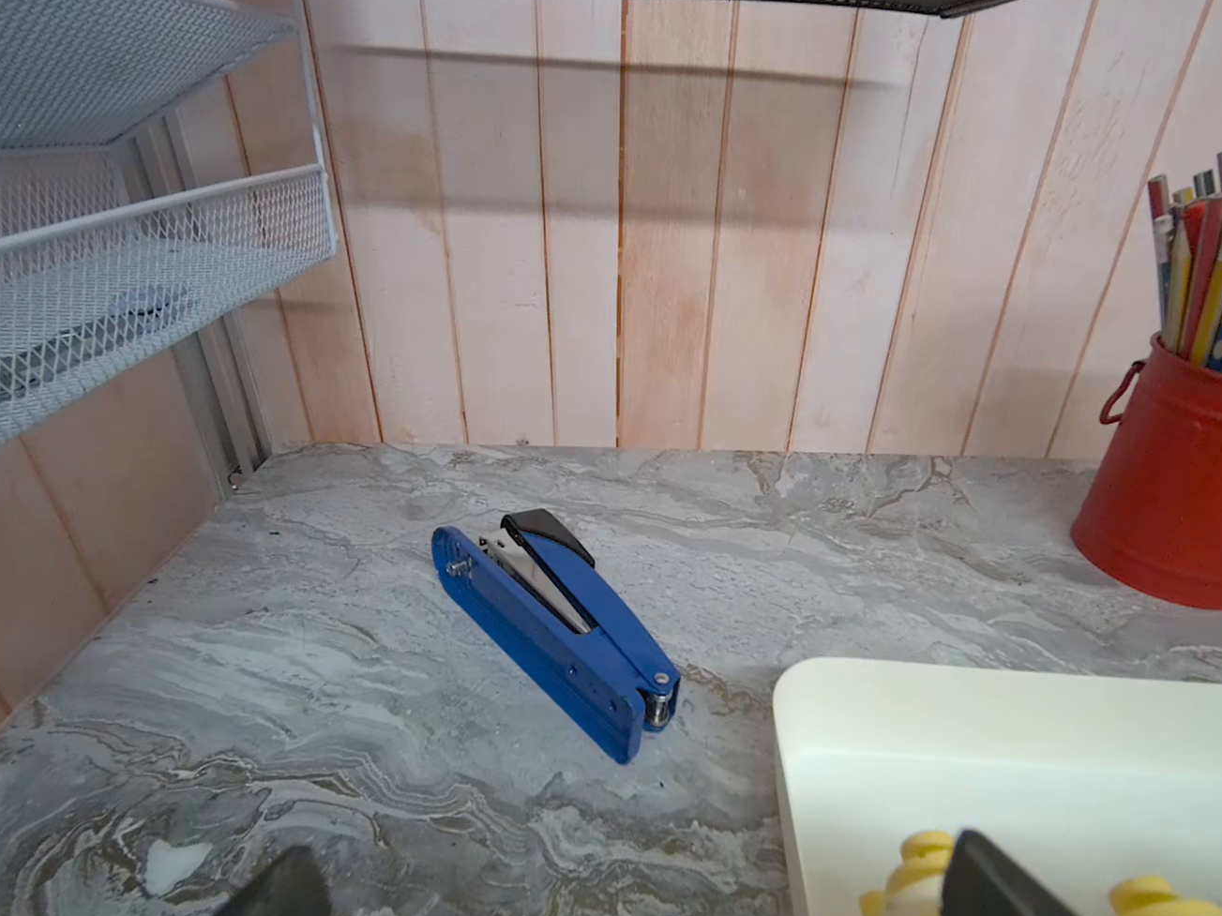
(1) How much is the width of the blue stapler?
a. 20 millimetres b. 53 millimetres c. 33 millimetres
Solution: b
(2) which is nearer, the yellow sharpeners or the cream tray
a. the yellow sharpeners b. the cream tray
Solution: a
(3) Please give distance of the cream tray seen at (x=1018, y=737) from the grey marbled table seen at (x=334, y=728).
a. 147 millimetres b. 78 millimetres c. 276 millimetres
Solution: c
